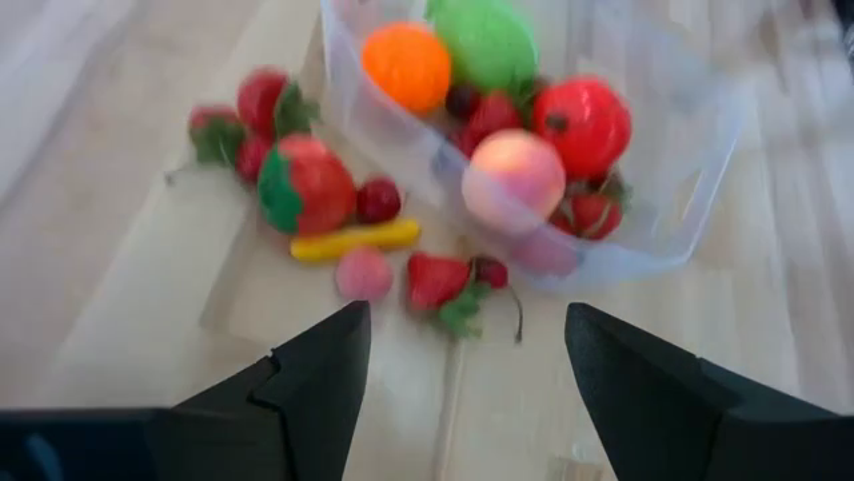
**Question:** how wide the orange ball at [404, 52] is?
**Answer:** Roughly 5.1 cm

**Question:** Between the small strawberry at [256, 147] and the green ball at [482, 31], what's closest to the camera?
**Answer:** The small strawberry

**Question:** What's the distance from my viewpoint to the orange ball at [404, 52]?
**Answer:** Roughly 23.2 cm

